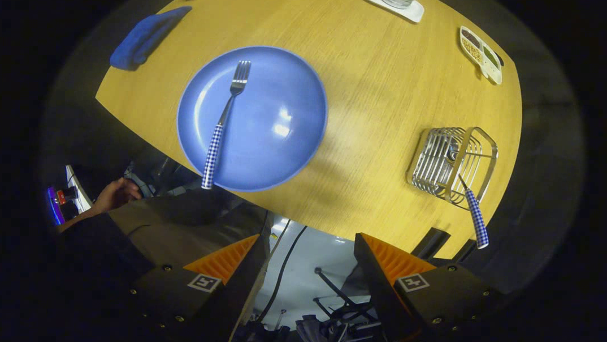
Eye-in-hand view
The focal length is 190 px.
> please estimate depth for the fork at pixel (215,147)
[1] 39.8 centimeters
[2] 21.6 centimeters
2
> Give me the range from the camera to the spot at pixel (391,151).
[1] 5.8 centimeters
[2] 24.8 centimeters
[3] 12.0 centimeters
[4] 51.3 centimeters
2
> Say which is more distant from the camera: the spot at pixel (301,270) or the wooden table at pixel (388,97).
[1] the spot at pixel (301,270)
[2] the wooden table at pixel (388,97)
1
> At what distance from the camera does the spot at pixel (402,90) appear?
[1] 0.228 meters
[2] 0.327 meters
1
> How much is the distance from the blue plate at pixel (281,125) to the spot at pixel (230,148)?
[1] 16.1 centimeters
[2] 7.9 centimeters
2
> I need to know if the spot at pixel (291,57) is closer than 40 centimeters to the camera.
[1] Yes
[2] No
1
